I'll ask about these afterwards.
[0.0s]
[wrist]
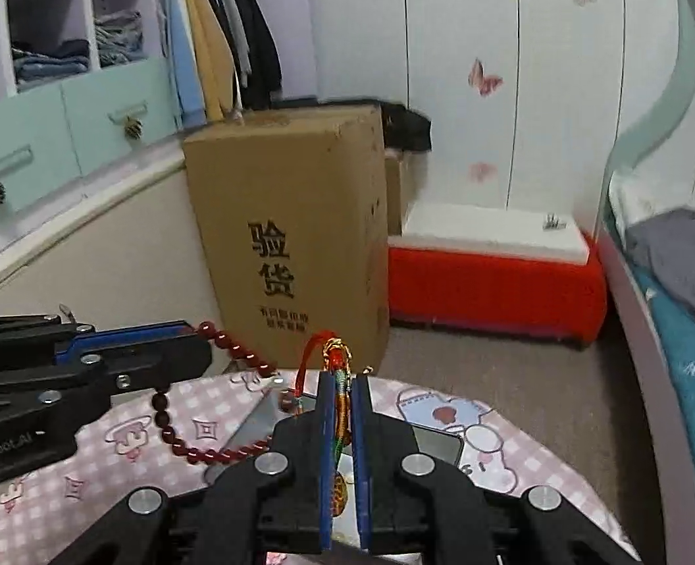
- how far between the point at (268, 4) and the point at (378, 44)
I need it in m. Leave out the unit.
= 0.43
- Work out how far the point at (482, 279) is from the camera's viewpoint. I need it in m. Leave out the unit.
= 1.27
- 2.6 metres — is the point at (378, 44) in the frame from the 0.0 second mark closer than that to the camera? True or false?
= true
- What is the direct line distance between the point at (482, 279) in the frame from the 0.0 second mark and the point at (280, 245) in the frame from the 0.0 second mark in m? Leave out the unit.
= 0.66
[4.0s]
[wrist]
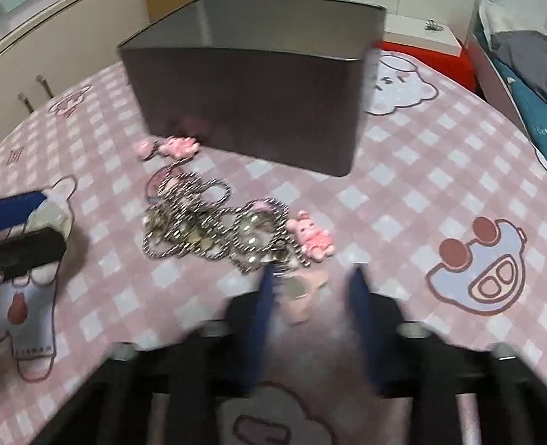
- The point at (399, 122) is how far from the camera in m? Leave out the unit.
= 0.18
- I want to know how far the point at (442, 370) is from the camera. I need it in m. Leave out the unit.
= 0.06
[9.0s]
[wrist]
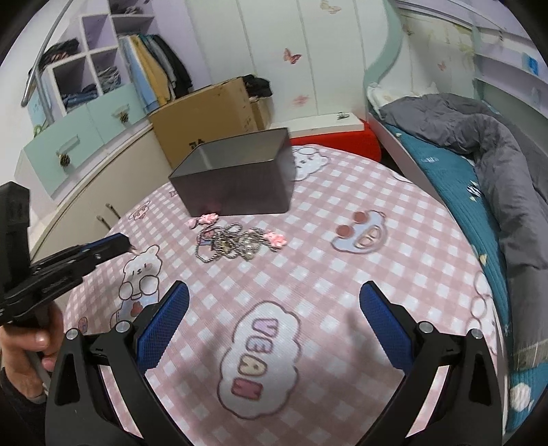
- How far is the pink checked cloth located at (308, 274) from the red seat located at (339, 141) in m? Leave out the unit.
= 1.24
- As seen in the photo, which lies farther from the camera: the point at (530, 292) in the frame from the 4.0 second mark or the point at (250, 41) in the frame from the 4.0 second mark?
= point at (250, 41) in the frame from the 4.0 second mark
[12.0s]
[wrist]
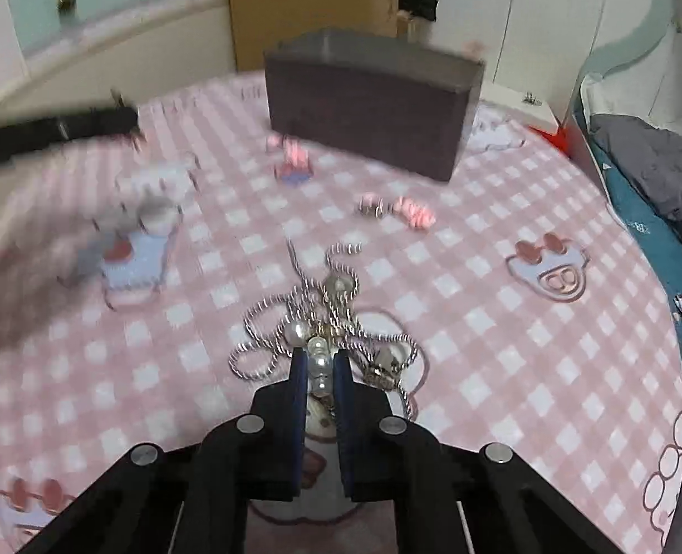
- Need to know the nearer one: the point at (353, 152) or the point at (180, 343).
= point at (180, 343)
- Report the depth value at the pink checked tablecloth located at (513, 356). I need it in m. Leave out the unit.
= 0.14
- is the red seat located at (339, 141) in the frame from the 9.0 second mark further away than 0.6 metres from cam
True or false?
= true
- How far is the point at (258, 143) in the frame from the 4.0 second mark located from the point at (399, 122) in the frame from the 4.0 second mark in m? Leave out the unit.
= 0.10
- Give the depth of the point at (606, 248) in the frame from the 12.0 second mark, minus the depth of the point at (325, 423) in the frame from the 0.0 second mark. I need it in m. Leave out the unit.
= 0.09
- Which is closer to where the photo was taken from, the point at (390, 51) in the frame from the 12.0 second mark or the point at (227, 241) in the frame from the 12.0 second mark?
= point at (227, 241) in the frame from the 12.0 second mark
